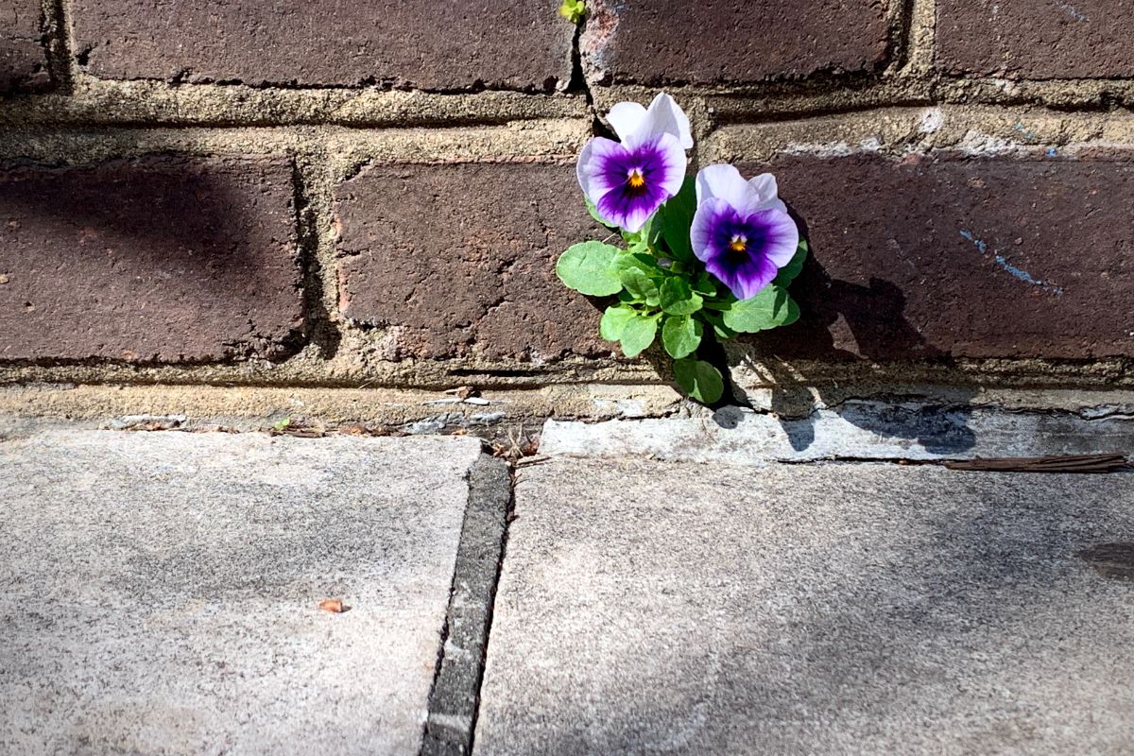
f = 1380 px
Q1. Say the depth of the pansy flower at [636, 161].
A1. ~21.5 in

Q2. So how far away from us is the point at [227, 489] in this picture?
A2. ~21.6 in

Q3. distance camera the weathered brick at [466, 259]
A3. ~23.3 in

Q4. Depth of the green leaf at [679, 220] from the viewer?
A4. ~22.1 in

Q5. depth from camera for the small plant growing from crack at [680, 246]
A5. ~22.2 in

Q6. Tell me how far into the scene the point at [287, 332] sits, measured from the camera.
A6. ~23.7 in

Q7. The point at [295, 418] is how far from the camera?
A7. ~24.2 in

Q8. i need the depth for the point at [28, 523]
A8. ~20.5 in

